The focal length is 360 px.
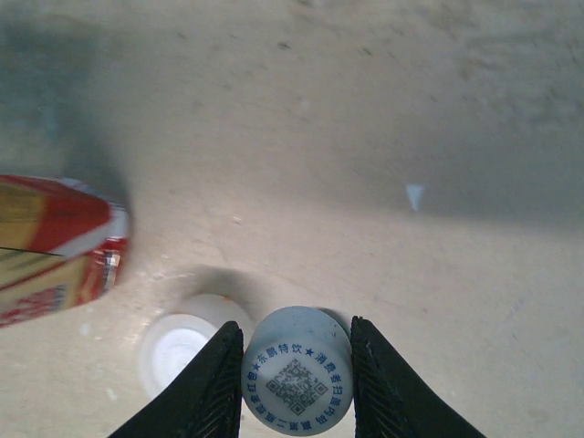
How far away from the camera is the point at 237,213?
0.668ft

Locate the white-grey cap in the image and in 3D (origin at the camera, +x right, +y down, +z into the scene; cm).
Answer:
(297, 376), at (0.1, 3.8, 8.6)

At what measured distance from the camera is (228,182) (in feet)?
0.67

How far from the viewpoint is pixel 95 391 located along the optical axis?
22.5cm

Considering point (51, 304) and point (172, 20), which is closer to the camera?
point (51, 304)

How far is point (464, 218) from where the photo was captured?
18.2cm

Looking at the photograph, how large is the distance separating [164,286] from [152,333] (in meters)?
0.04

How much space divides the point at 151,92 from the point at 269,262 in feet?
0.40

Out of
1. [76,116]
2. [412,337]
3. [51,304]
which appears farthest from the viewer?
[76,116]

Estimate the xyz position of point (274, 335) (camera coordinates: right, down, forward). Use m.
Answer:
(-0.004, 0.029, 0.088)

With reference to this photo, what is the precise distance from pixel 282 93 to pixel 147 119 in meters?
0.08

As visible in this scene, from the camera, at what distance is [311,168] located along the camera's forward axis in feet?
0.64

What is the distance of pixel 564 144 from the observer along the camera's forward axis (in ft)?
0.57

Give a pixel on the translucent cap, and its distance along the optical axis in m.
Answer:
(178, 358), 0.181 m

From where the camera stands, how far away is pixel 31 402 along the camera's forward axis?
234 millimetres

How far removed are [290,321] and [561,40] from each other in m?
0.19

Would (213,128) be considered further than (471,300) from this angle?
Yes

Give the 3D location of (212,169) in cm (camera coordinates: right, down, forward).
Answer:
(-4.6, -2.7, 20.5)

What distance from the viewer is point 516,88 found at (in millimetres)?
176
